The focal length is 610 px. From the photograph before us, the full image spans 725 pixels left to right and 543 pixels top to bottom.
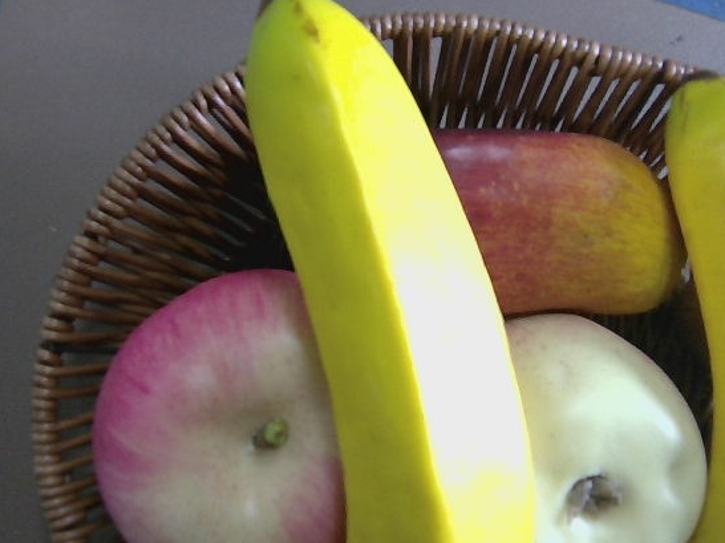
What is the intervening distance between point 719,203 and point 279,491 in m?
0.128

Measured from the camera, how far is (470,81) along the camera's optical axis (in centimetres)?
18.9

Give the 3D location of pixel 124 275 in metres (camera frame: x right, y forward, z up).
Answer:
(-0.071, 0.182, -0.001)

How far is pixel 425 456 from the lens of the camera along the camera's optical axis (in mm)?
110

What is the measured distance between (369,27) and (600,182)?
0.078 meters

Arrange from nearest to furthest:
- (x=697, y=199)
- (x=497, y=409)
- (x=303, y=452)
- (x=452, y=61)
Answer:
(x=497, y=409), (x=303, y=452), (x=697, y=199), (x=452, y=61)

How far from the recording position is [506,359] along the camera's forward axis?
121mm

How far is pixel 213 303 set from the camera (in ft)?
0.473

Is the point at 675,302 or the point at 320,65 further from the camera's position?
the point at 675,302

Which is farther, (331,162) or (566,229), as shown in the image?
(566,229)

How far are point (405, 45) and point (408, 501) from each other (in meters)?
0.127

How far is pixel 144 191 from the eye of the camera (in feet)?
0.574

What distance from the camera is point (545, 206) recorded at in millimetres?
163

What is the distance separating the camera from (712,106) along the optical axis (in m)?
0.160

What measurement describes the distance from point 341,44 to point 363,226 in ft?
0.128

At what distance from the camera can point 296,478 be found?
0.136 meters

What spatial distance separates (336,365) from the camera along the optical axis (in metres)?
0.121

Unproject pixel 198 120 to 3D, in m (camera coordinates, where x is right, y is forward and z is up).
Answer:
(-0.046, 0.174, 0.043)

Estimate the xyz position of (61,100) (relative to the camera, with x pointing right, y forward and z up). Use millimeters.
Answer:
(-104, 212, 59)

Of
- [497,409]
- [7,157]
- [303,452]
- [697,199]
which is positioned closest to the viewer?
[497,409]

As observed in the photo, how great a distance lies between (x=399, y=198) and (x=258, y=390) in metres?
0.054

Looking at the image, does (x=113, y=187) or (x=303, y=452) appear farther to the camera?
(x=113, y=187)

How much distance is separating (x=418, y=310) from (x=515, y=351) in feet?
0.185
